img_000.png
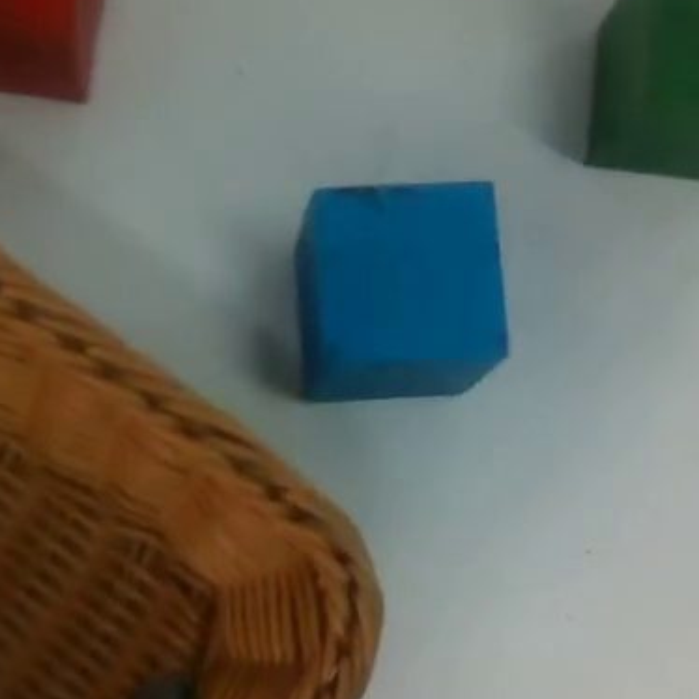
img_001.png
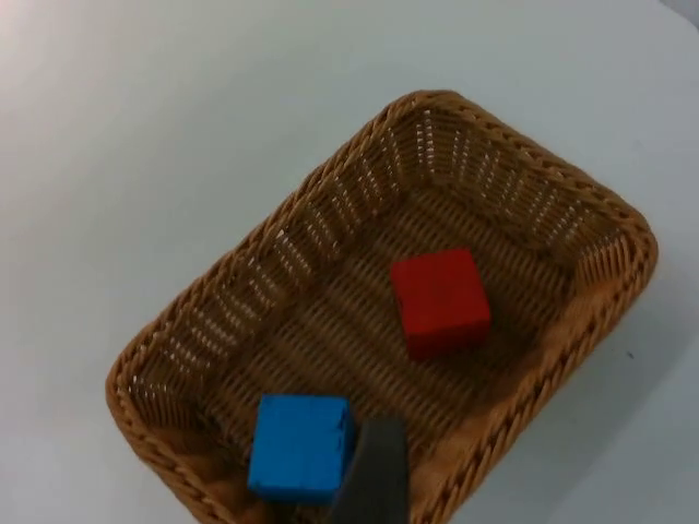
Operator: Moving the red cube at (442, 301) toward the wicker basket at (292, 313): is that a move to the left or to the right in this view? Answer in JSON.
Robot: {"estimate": "left"}
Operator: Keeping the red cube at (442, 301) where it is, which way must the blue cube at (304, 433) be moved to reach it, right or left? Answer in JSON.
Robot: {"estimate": "right"}
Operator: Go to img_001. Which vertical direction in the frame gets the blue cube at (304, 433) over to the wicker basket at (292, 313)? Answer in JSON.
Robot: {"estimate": "up"}
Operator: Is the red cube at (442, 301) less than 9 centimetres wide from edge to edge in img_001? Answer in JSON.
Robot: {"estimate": true}
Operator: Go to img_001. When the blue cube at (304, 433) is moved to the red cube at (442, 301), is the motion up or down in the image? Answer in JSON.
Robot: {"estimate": "up"}
